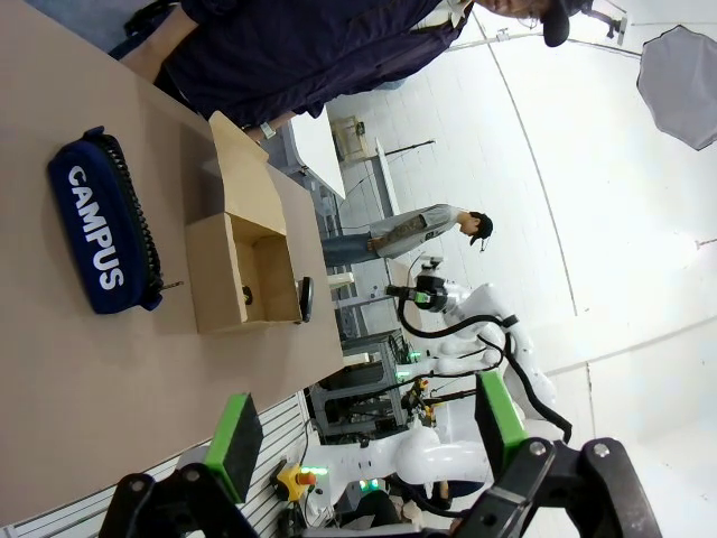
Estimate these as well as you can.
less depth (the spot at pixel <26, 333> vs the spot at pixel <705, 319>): the spot at pixel <26, 333>
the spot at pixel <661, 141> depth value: 3.48 m
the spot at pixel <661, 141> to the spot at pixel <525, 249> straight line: 2.11 m
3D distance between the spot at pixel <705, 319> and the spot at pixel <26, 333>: 4.99 m
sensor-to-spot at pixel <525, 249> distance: 4.00 m
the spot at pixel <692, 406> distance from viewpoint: 3.16 m
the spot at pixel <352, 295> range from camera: 4.14 m
